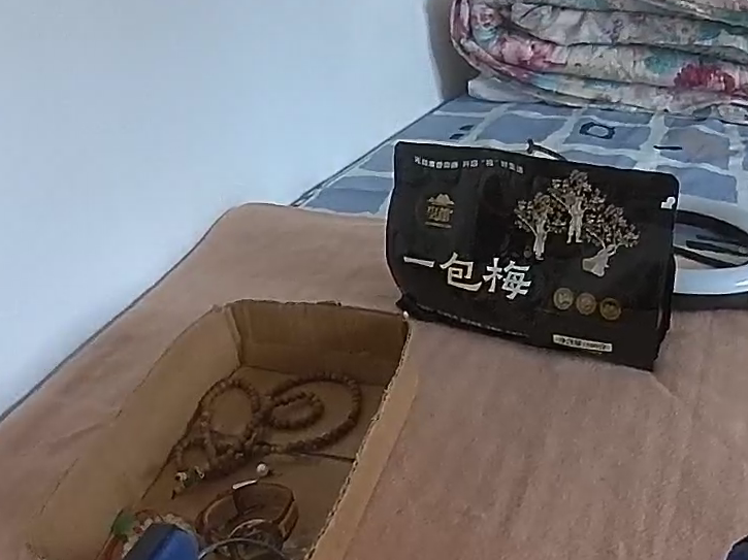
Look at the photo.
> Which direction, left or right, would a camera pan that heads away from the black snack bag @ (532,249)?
left
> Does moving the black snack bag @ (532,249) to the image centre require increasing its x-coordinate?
no
